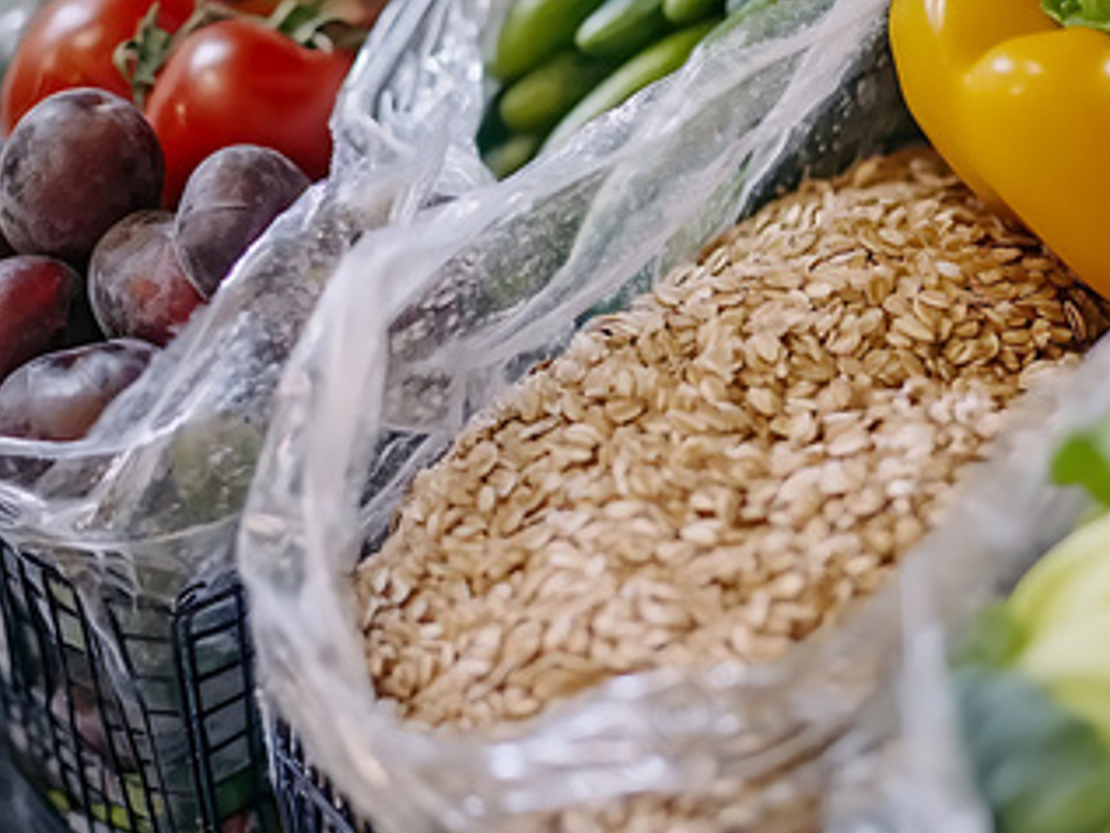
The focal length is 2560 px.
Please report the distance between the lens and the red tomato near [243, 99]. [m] 0.643
